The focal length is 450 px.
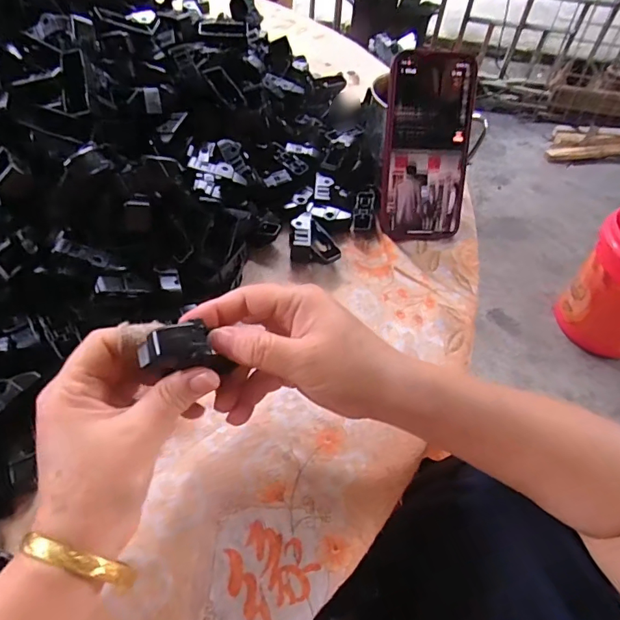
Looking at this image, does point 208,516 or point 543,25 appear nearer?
point 208,516

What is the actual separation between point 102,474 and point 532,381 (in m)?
1.181

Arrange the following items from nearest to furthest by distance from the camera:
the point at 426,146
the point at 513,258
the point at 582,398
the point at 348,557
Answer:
the point at 348,557 < the point at 426,146 < the point at 582,398 < the point at 513,258

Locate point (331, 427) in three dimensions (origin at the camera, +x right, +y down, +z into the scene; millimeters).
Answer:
(15, 83, 316)

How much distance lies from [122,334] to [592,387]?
1.255 metres

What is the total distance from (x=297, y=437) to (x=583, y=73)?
5.133 feet

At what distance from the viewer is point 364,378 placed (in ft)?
0.780

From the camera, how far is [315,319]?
0.245 m

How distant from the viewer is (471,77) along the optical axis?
37.8 centimetres

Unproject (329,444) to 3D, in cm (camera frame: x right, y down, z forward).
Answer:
(1.4, 9.3, 30.9)

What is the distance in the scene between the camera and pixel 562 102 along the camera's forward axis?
1410mm

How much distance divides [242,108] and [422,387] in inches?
12.64

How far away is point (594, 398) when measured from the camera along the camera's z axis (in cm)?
114.7

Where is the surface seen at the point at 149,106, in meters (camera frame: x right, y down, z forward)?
(-0.139, -0.176, 0.390)

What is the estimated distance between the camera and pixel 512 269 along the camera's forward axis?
130.2cm

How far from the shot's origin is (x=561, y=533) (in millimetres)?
313

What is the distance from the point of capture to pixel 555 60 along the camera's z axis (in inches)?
55.43

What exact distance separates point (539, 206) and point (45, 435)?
1500 mm

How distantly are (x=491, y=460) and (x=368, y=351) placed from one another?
11.9 cm

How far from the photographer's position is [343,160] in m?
0.446

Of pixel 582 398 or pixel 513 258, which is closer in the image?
pixel 582 398

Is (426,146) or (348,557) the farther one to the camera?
(426,146)

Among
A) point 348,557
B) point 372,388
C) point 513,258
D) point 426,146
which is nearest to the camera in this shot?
point 372,388
